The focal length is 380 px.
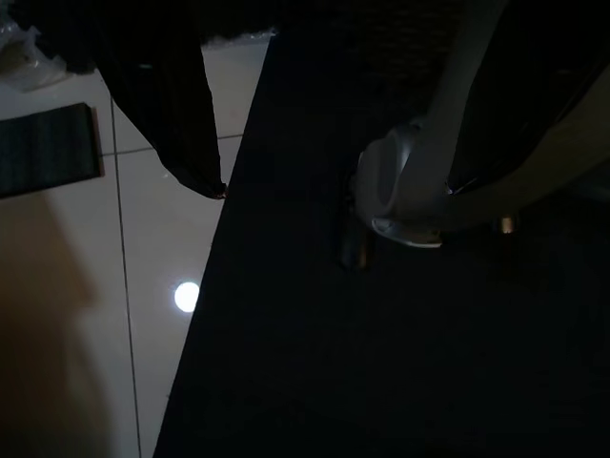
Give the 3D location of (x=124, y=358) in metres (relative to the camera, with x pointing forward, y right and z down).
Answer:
(0.627, -0.300, 0.197)

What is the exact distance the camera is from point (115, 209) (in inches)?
25.84

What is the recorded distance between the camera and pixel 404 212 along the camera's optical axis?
0.965ft

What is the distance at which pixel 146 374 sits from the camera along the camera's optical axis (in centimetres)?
62.1

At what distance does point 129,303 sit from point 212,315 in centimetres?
15.0

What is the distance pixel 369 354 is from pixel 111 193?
51.7 centimetres

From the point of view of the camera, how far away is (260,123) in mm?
635

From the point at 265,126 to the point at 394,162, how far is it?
37.9 centimetres

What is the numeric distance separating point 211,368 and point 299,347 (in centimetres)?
14.3

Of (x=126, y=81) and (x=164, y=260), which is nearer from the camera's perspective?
(x=126, y=81)

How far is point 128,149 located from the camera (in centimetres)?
66.7

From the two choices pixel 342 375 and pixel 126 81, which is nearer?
pixel 126 81

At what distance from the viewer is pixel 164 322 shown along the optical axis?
63.0 centimetres

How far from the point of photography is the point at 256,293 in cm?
60.8

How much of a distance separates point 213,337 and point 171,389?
111 millimetres

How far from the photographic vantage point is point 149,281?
638 millimetres

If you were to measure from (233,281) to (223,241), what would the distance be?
66mm

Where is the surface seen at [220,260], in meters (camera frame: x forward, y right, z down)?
(0.617, -0.137, 0.035)

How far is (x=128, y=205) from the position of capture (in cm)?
65.6

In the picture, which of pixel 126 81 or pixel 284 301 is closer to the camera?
pixel 126 81

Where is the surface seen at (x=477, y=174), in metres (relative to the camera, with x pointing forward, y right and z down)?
(0.097, 0.044, -0.017)
